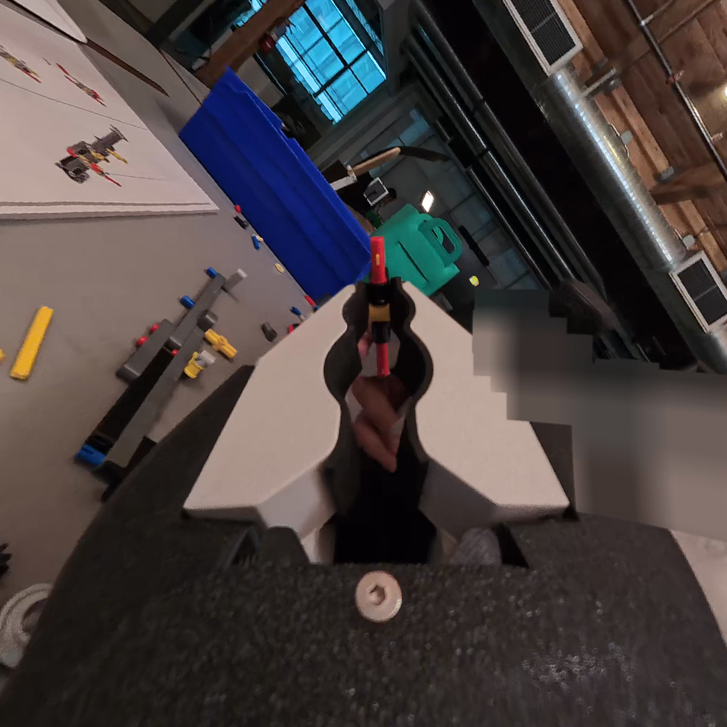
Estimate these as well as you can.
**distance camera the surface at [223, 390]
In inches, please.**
3.6 inches

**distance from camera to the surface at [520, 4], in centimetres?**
270.2 centimetres

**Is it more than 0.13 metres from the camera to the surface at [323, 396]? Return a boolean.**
false

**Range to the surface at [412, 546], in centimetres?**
25.8 centimetres

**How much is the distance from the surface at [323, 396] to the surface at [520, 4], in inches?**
159.6 inches

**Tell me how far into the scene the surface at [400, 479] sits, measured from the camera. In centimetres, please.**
26.4 centimetres

